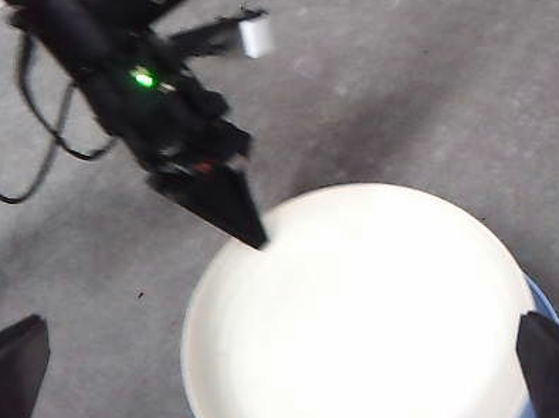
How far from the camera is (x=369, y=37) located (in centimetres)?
64.3

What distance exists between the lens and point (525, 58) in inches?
22.72

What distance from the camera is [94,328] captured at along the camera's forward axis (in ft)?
1.701

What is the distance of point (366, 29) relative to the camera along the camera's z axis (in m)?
0.652

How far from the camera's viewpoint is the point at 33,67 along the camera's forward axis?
2.448ft

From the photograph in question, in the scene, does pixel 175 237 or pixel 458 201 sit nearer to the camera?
pixel 458 201

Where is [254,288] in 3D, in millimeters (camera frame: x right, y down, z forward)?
(-16, 50, 402)

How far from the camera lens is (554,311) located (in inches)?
17.13

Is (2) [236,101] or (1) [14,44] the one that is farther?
(1) [14,44]

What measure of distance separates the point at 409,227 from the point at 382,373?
8.6cm

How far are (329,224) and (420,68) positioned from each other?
10.43 inches

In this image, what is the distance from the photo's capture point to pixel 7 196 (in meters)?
0.630

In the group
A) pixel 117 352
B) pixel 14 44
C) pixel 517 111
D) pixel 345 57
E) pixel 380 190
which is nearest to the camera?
pixel 380 190

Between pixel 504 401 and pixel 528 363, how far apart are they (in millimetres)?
227

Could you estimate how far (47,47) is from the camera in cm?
33.7

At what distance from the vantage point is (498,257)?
1.152 feet

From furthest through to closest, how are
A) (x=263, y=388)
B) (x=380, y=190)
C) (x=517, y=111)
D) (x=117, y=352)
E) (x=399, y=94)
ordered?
(x=399, y=94)
(x=517, y=111)
(x=117, y=352)
(x=380, y=190)
(x=263, y=388)

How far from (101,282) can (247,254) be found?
18.9 cm

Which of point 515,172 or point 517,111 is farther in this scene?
point 517,111

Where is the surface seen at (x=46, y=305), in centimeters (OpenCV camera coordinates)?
(-19.6, 8.1, 54.3)

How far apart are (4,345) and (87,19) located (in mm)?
251

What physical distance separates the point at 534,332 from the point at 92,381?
1.425 ft

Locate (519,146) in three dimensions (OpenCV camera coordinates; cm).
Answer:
(19.7, -5.1, 52.4)
